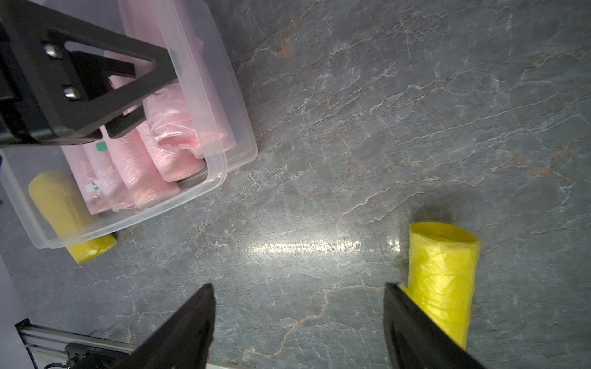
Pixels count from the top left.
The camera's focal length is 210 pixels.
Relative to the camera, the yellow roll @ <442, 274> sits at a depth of 6.6 inches.
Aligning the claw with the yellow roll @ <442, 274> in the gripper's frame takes 4.6 inches to the right and 2.0 inches down.
